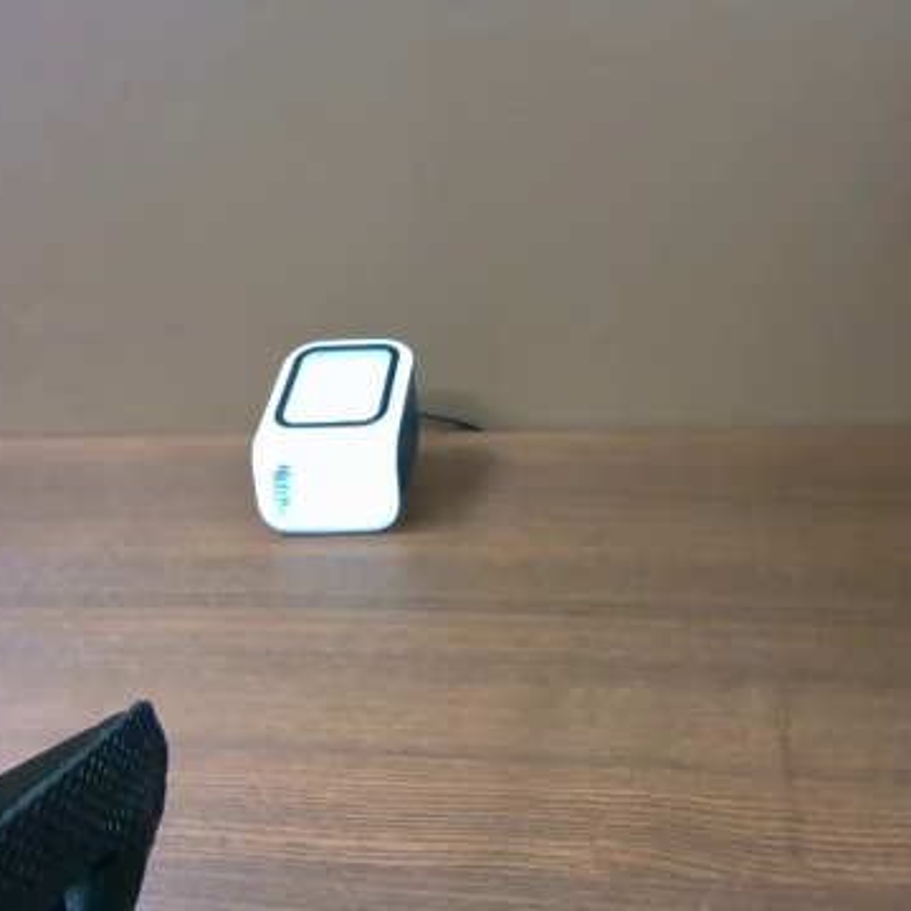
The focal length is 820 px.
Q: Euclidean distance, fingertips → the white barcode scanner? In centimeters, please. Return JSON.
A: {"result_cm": 42.3}
